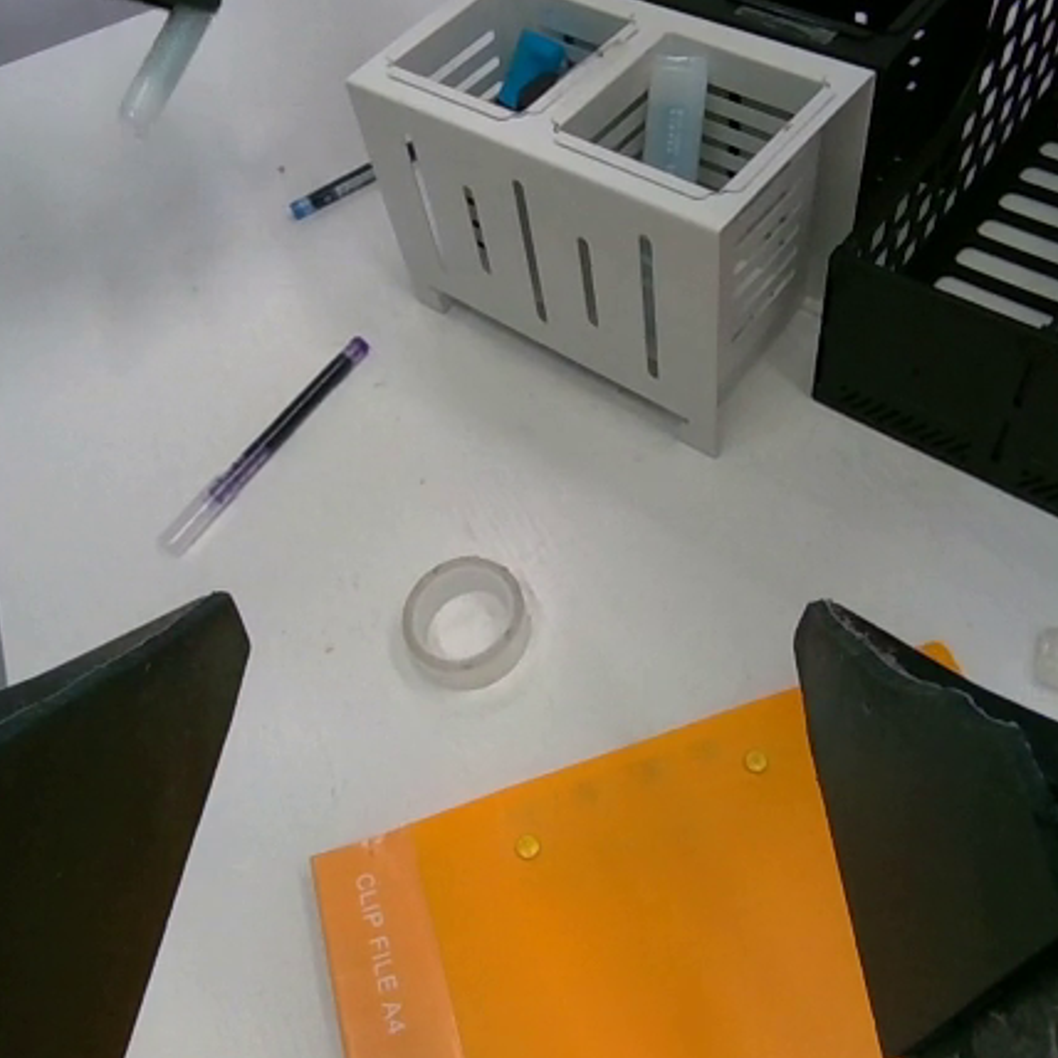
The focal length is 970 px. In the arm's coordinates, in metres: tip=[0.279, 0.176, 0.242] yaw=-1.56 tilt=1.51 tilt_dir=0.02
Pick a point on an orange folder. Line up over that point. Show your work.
Orange folder: pixel (621, 923)
Where the gripper would land: (606, 936)
Offset right in the picture ~ 0.006 m
Offset up in the picture ~ 0.004 m
Picture right, in the arm's axes = (cos(yaw), sin(yaw)) = (cos(-1.56), sin(-1.56)) = (0.011, -1.000)
Picture up, in the arm's axes = (-sin(yaw), cos(yaw)) = (1.000, 0.011)
Move = offset right * picture right + offset up * picture up = 0.006 * (0.011, -1.000) + 0.004 * (1.000, 0.011) = (0.004, -0.006) m
Target = tip + move = (0.279, 0.176) + (0.004, -0.006) = (0.283, 0.170) m
Length of the move = sqrt(0.004**2 + (-0.006)**2) = 0.007 m
Lined up to begin with (within 0.02 m)? 0.007 < 0.02, so yes
